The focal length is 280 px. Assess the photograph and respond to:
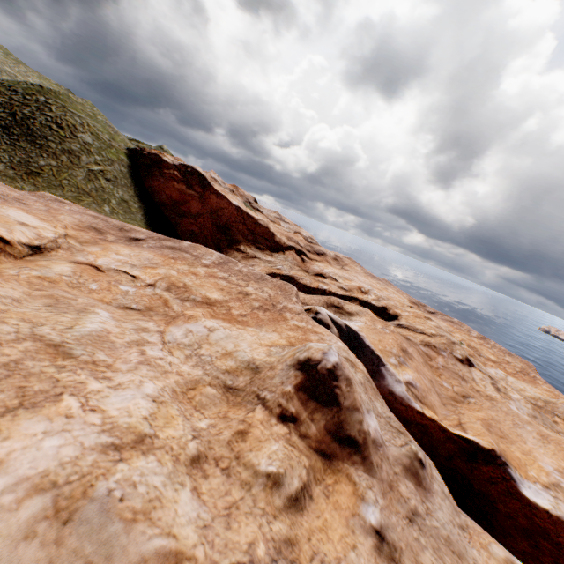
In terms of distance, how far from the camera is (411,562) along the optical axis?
938 cm

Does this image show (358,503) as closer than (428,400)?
Yes

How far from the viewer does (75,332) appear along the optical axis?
38.0 ft

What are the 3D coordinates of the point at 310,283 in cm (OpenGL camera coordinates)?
(354, -16, -3488)

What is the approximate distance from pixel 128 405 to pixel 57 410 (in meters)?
1.91

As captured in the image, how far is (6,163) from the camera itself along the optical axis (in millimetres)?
25547

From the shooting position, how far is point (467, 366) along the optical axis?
95.3ft

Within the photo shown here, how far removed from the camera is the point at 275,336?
1778 cm

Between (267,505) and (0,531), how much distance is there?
20.7 ft

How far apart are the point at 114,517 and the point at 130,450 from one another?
5.80 ft

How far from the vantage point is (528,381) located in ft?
136

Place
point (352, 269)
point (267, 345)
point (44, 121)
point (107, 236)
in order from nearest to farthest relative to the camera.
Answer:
1. point (267, 345)
2. point (107, 236)
3. point (44, 121)
4. point (352, 269)

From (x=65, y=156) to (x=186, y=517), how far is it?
35.9 m

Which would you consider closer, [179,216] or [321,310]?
[321,310]

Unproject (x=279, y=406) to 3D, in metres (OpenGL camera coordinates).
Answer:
(-0.09, -5.31, -12.01)

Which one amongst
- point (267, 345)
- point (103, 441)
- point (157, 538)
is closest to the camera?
point (157, 538)

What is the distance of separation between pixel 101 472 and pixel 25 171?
3114 cm

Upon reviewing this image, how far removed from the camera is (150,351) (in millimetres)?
12961

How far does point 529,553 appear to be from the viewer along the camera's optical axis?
642 inches

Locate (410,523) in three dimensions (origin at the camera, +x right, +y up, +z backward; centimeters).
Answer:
(482, -910, -1061)

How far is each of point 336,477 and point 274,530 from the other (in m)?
3.38

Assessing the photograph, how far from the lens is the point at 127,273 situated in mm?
18781

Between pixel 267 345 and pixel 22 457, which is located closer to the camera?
pixel 22 457
